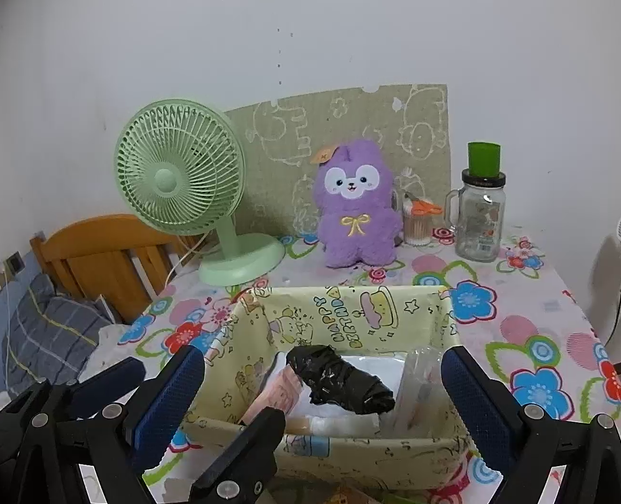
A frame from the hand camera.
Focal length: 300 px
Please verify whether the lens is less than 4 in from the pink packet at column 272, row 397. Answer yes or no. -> No
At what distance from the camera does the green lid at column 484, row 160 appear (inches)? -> 14.1 in
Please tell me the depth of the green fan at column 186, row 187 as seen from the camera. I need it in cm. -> 37.5 cm
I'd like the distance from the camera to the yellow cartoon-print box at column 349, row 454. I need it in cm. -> 13.9 cm
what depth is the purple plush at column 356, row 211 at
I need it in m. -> 0.454 m
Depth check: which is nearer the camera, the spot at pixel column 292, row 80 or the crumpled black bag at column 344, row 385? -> The crumpled black bag at column 344, row 385
